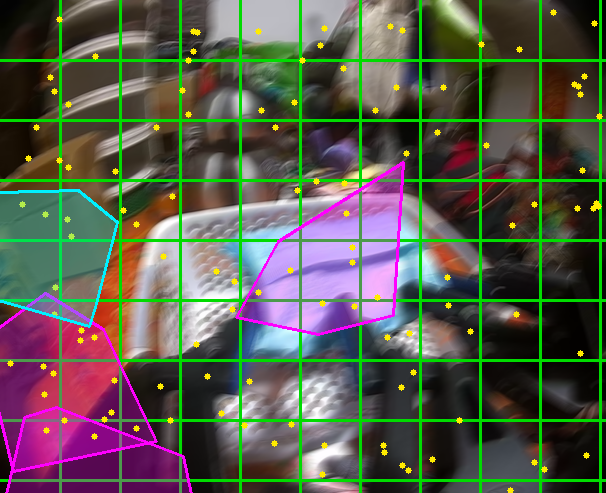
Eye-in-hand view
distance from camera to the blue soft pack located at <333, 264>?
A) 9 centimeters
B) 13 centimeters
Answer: B) 13 centimeters
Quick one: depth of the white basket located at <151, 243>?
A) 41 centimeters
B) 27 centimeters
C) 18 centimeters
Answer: C) 18 centimeters
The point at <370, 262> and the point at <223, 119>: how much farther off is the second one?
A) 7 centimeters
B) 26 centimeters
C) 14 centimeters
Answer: C) 14 centimeters
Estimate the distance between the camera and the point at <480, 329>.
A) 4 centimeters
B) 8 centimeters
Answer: B) 8 centimeters
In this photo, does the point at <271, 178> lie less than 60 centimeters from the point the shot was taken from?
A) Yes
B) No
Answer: A) Yes
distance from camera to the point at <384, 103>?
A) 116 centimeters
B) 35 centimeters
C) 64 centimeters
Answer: C) 64 centimeters
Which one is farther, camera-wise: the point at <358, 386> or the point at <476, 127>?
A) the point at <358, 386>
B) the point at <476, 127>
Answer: B) the point at <476, 127>
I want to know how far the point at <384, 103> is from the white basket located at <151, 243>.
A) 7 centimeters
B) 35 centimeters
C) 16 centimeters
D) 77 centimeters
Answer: D) 77 centimeters
